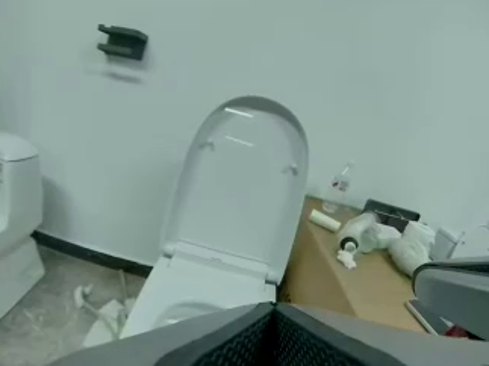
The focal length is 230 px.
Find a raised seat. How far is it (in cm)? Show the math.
Pixel: (239, 179)
Edges: (168, 207), (289, 250)
Span in the image = sqrt((289 - 168)**2 + (250 - 207)**2) = 128 px
Physical span ~ 38.9 cm
Distance from the camera = focal length * physical span / span in the image = 230 * 38.9 / 128 = 69.9 cm
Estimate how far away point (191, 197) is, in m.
0.665
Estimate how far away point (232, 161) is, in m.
0.664
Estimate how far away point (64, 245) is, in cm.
93.7
